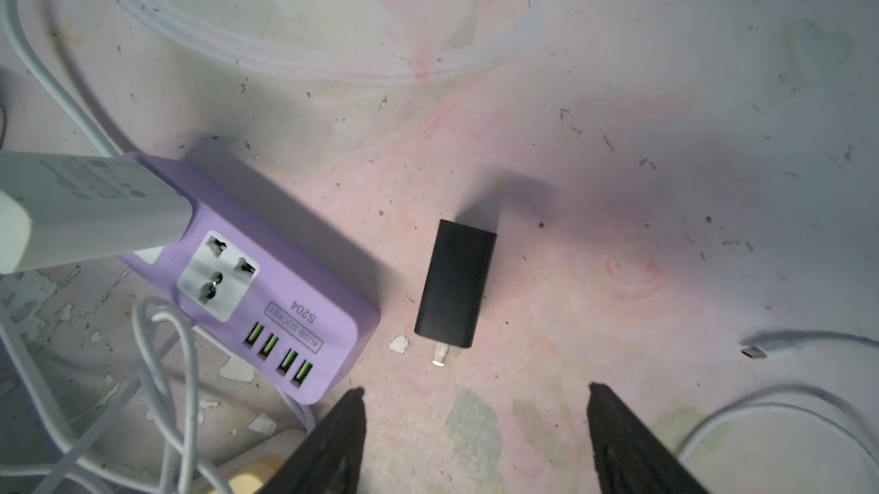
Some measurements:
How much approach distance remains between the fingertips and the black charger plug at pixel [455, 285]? Approx. 5.9 cm
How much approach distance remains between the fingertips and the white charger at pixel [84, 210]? Approx. 5.0 cm
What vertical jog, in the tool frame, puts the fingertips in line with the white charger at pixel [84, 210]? 3.3 cm up
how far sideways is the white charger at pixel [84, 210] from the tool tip 15.0 cm left
